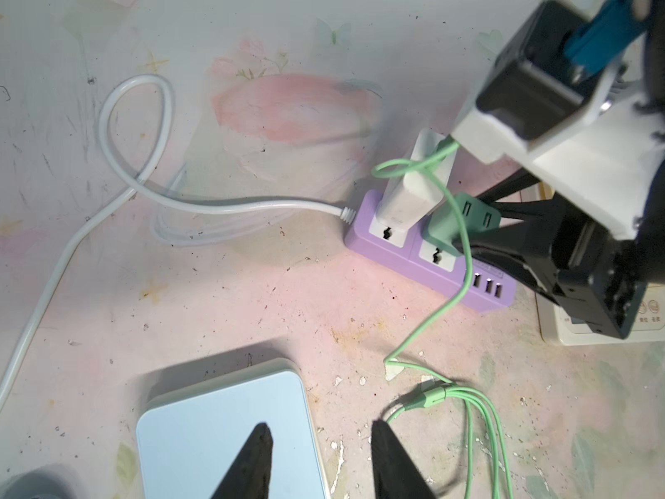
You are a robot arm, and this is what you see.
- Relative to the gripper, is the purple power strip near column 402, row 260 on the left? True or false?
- False
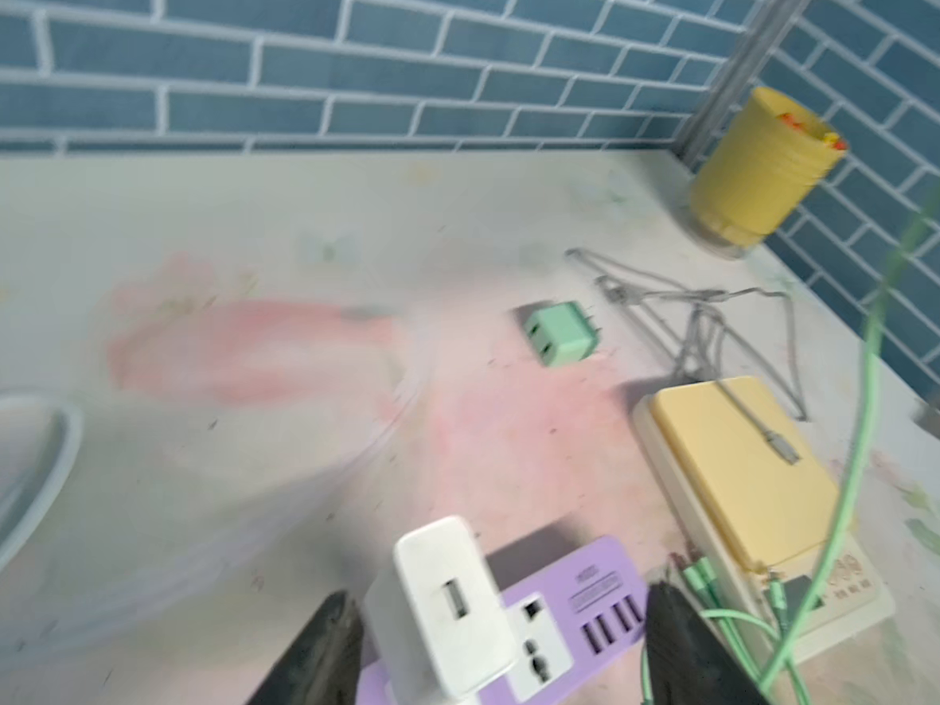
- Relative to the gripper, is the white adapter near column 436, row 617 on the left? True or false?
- True
